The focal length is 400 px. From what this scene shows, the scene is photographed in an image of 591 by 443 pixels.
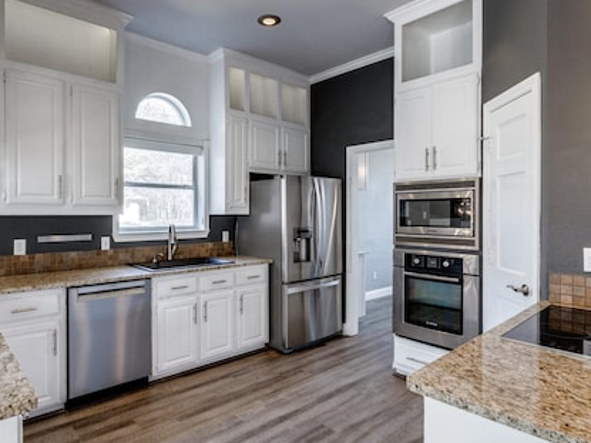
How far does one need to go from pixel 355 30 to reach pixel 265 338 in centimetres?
298

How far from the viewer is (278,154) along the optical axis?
433cm

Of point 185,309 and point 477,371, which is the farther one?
point 185,309

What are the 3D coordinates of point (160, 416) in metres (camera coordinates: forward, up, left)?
(2.63, -1.29, 0.90)

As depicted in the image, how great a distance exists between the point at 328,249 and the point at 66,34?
306cm

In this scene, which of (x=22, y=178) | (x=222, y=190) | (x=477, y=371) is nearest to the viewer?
(x=477, y=371)

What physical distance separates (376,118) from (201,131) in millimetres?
1795

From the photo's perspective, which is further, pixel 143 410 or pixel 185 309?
pixel 185 309

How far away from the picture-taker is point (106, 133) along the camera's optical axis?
300 cm

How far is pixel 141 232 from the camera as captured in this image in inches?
140

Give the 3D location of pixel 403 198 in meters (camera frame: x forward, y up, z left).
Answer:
(3.32, 0.19, -0.88)

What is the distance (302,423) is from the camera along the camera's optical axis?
2.60 m

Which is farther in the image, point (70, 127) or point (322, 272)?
point (322, 272)

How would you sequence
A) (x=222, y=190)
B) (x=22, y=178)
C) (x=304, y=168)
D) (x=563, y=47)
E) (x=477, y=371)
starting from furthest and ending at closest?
(x=304, y=168)
(x=222, y=190)
(x=22, y=178)
(x=563, y=47)
(x=477, y=371)

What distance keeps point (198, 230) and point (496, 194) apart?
105 inches

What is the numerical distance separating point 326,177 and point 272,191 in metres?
0.87

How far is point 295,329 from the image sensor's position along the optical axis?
389cm

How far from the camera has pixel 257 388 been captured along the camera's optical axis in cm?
309

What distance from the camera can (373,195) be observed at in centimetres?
625

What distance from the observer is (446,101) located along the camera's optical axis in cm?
302

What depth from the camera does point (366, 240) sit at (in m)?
6.19

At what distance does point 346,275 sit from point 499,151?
2.21 meters

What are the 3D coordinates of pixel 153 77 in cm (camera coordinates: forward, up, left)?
(360, 135, 134)
